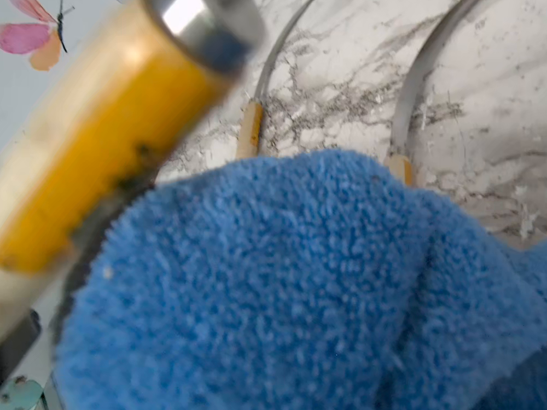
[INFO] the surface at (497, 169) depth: 8.0 inches
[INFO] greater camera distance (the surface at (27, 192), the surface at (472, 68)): the surface at (472, 68)
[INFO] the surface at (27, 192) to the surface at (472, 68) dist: 10.5 inches
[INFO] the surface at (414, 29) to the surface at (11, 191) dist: 12.7 inches
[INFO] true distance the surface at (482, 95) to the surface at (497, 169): 2.3 inches
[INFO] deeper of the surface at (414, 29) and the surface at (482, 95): the surface at (414, 29)
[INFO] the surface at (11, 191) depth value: 3.3 inches
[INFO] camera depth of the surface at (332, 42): 16.1 inches
